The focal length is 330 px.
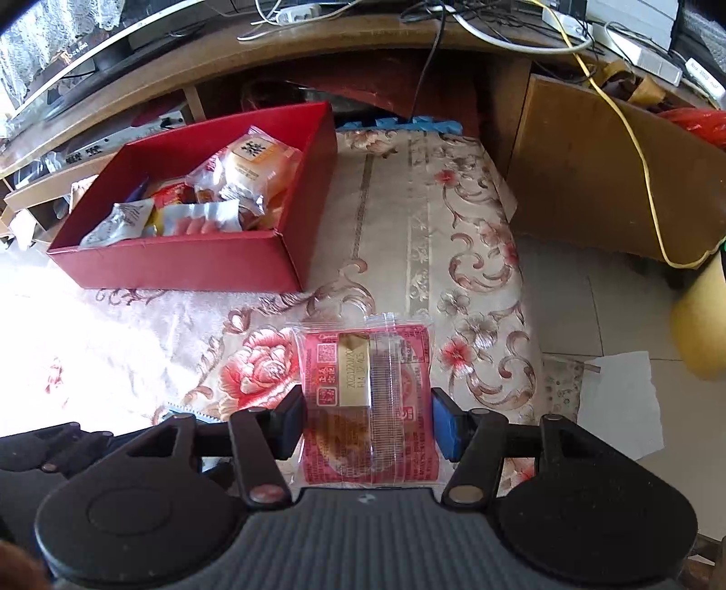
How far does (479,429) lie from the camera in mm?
84

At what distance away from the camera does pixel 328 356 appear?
13.5 centimetres

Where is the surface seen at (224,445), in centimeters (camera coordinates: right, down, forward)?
(-3.9, 3.6, 8.3)

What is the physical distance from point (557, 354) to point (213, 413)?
0.49m

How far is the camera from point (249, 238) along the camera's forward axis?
198 millimetres

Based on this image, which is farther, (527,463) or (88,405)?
(88,405)

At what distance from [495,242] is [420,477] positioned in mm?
202

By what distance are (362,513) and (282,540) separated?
15mm

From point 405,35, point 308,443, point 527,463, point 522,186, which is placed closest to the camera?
point 308,443

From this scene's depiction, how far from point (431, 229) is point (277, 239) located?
0.440 feet

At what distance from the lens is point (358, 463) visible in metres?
0.12

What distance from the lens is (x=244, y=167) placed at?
24.4 cm

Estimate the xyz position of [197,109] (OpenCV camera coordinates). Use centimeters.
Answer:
(-21.9, -26.8, 34.0)

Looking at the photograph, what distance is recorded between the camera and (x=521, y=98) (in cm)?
34.2

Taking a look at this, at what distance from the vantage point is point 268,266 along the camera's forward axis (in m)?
0.22

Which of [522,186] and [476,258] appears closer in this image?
[476,258]

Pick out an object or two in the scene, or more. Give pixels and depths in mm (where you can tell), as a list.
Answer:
- floral cloth (408, 236): 272 mm
- red clear-wrapped pastry (367, 399)

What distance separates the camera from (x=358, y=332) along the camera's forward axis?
5.45 inches
